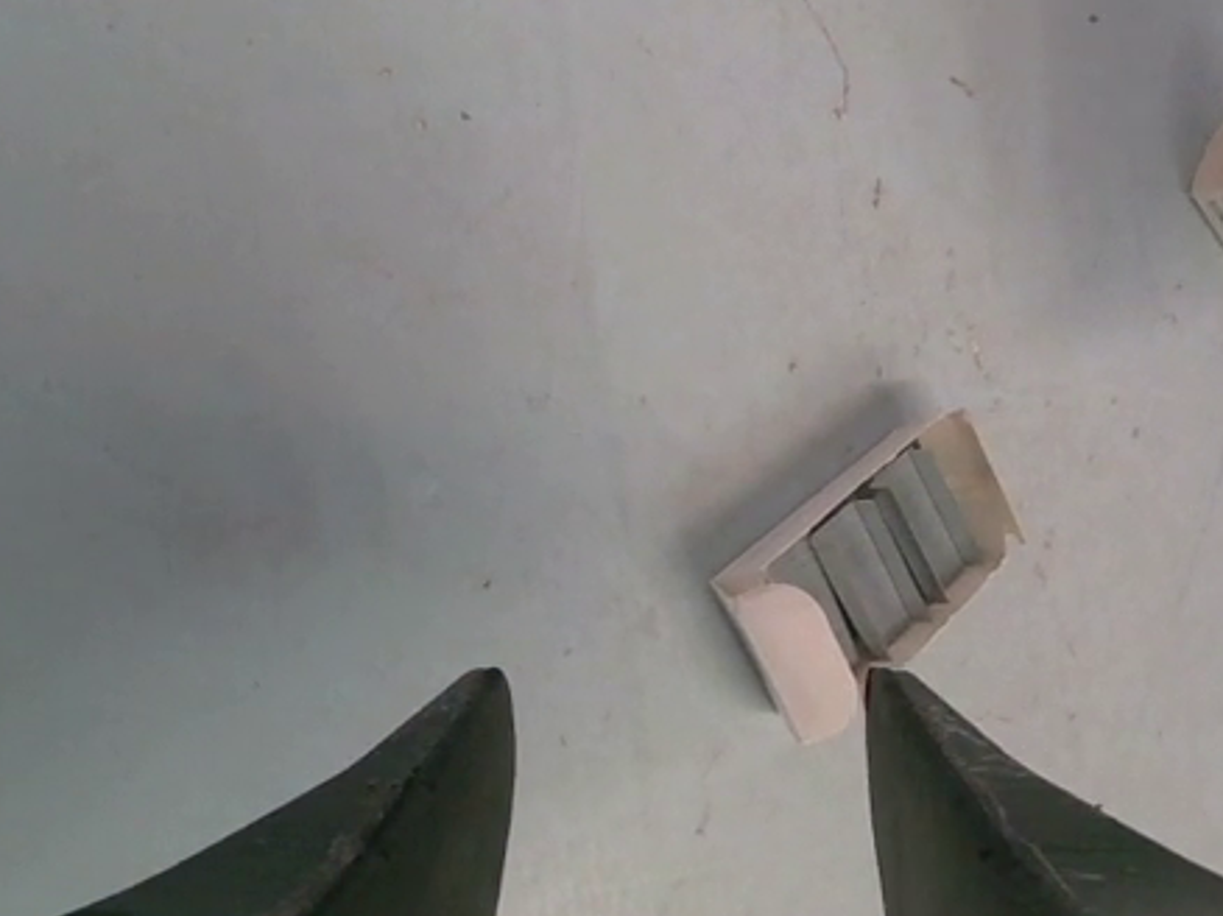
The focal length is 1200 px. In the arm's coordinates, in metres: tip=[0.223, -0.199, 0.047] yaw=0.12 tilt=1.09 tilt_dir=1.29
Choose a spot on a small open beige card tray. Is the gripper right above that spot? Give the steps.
Small open beige card tray: at (791, 654)
Where the gripper would land: (524, 688)
Gap right in the picture ≈ 0.041 m
Gap up in the picture ≈ 0.004 m
Picture right, in the arm's axes = (cos(yaw), sin(yaw)) = (cos(0.12), sin(0.12)) = (0.993, 0.120)
Picture up, in the arm's axes = (-sin(yaw), cos(yaw)) = (-0.120, 0.993)
Move = gap right * picture right + gap up * picture up = 0.041 * (0.993, 0.120) + 0.004 * (-0.120, 0.993) = (0.040, 0.009) m
Target = tip + move = (0.223, -0.199) + (0.040, 0.009) = (0.263, -0.190) m
Distance to move = sqrt(0.040^2 + 0.009^2) = 0.041 m
Lined up (within 0.02 m)? 0.041 >= 0.02, so no
